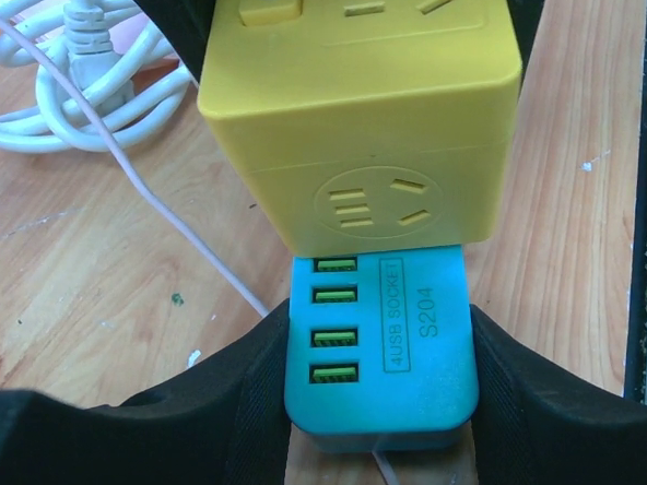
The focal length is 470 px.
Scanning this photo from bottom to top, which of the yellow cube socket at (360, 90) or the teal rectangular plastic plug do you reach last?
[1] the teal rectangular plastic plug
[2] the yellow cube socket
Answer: [2] the yellow cube socket
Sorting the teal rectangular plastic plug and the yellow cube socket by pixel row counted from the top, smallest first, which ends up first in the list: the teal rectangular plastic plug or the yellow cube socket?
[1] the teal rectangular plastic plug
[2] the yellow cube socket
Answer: [2] the yellow cube socket
